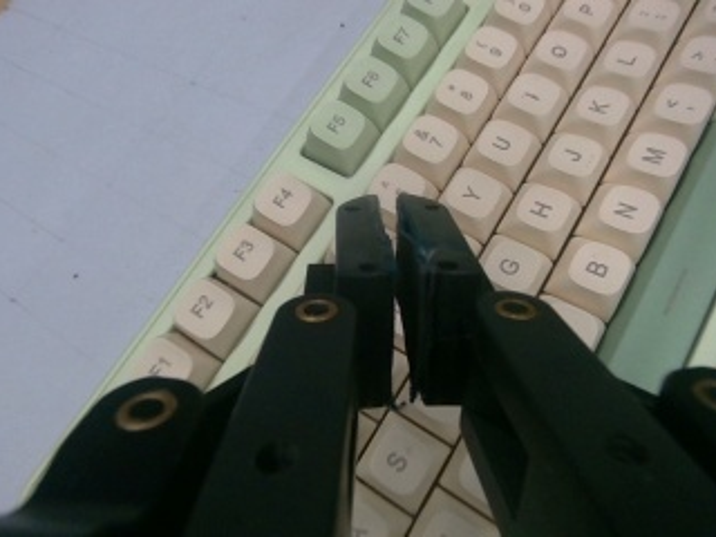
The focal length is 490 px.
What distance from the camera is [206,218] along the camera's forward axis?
0.630 feet

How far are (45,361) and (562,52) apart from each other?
0.688ft

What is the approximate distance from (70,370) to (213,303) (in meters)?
0.086

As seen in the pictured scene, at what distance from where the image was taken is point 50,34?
26.0 cm

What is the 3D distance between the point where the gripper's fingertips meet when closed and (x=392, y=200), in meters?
0.033

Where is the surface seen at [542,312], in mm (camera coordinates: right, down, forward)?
(29, 7, 77)

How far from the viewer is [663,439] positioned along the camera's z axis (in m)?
0.053

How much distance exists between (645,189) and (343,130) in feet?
0.282

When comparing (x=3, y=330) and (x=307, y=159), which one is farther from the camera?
(x=3, y=330)

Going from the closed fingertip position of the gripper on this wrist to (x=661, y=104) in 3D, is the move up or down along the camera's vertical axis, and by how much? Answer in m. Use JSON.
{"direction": "up", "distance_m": 0.042}

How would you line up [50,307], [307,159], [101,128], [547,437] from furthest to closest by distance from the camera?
[101,128] > [50,307] > [307,159] > [547,437]

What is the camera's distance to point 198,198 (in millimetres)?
197

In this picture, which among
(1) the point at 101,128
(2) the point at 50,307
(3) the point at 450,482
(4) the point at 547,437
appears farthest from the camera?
(1) the point at 101,128

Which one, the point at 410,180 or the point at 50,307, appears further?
the point at 50,307

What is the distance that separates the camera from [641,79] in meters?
0.141

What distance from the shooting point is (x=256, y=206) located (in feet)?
0.457

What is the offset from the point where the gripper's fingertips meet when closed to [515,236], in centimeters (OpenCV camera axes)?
(3.7, -0.4, 2.4)

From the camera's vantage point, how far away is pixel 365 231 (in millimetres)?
98

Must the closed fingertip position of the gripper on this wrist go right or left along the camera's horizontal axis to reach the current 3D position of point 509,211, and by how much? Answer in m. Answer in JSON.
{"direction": "right", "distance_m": 0.037}

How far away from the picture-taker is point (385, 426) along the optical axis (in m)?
0.119

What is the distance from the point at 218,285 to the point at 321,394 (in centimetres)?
8.1

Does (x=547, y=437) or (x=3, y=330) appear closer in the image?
(x=547, y=437)

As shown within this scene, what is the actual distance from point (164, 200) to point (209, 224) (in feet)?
0.085

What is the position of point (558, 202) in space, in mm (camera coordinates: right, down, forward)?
(54, -18, 131)

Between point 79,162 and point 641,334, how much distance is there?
0.750 ft

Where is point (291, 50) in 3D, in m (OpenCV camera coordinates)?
(-0.030, -0.098, 0.218)

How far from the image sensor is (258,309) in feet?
0.454
